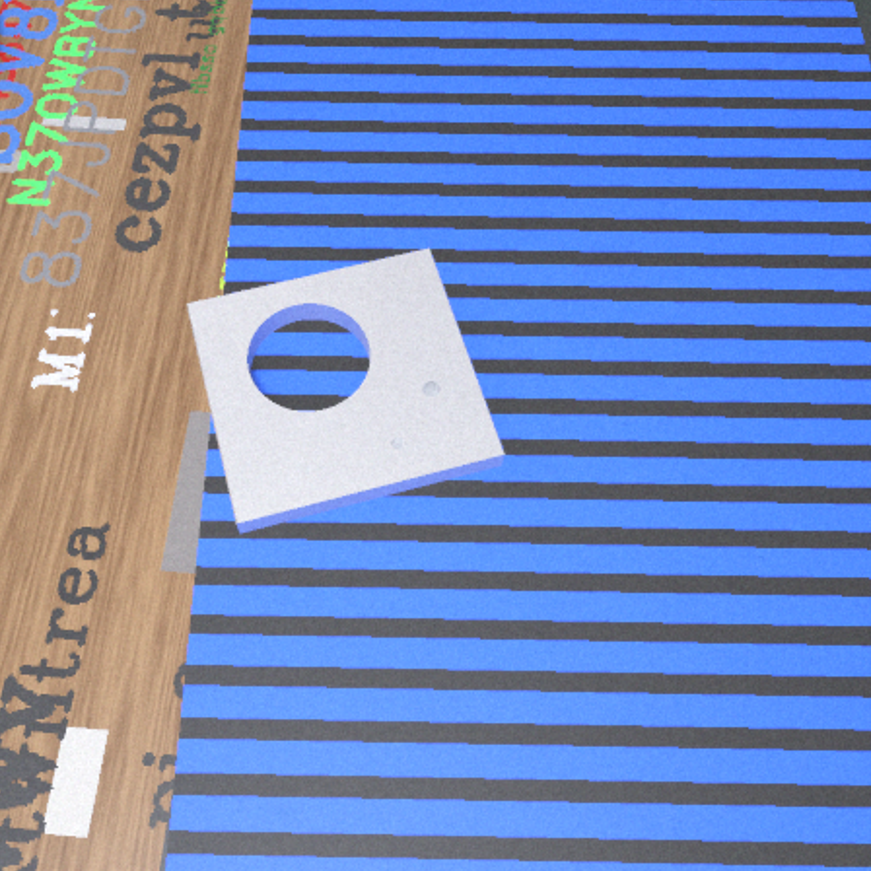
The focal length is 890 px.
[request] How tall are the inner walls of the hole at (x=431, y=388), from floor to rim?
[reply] approx. 0.007 m
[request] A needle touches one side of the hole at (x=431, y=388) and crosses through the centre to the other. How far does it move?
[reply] approx. 0.006 m
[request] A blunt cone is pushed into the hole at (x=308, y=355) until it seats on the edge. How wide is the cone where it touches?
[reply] approx. 0.043 m
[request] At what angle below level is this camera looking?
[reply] approx. 65 deg
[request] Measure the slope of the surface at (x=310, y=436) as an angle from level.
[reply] approx. 0 deg
